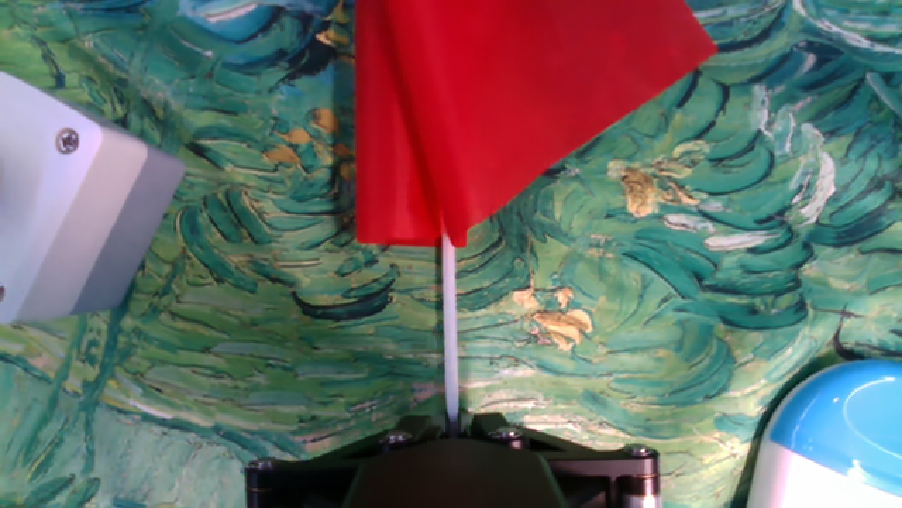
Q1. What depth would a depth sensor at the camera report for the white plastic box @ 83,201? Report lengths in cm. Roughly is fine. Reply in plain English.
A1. Approximately 21 centimetres.

